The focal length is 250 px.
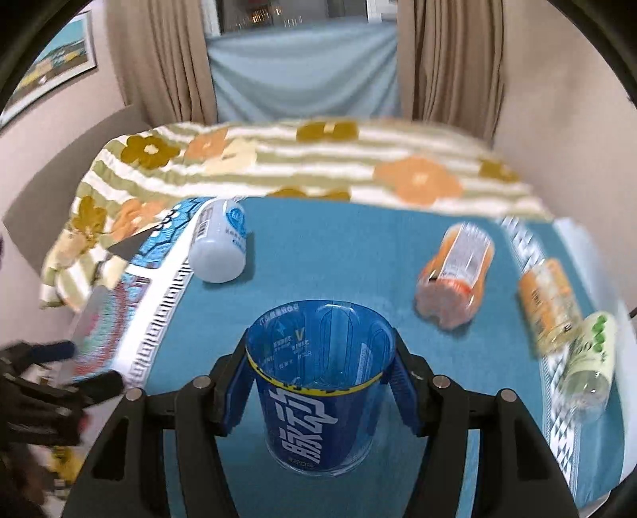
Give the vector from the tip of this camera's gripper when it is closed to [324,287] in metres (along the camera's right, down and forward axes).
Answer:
(0.004, -0.022, 0.109)

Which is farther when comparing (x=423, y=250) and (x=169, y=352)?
(x=423, y=250)

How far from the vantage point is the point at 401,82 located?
959 millimetres

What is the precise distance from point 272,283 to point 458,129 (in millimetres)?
1431

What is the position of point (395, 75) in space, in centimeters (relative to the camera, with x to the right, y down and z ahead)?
(43.1, -111.5, 100.1)

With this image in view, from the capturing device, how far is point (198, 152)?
3.077ft

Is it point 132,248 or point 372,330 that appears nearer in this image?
point 372,330

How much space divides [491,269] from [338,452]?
0.25m

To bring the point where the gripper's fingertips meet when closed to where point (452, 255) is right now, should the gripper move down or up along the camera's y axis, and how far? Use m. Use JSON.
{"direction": "up", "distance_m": 0.050}

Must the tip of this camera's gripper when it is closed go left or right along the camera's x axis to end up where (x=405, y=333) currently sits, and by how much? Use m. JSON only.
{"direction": "right", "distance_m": 0.074}

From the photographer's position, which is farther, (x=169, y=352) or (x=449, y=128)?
(x=449, y=128)

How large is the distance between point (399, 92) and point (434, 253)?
4.267 feet

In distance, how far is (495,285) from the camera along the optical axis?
8.61 inches

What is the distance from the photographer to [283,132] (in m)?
0.92

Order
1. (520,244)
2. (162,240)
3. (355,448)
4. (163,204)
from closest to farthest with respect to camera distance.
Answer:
(355,448)
(520,244)
(162,240)
(163,204)

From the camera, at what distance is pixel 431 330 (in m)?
0.20

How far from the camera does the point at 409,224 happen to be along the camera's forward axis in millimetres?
288

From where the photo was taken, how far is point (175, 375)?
7.37 inches

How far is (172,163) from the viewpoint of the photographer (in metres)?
0.88

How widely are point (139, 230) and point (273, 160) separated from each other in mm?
521

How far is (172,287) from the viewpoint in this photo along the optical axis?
0.25 meters

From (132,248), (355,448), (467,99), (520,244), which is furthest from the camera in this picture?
(467,99)

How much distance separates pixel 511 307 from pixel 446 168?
676mm

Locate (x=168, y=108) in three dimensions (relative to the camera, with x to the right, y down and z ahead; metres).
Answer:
(-0.909, -0.985, 1.019)

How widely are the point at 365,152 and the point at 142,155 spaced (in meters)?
0.99

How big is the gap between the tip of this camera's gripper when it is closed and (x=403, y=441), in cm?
11.1

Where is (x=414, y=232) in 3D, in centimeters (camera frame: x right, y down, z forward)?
(11.5, -4.8, 27.7)
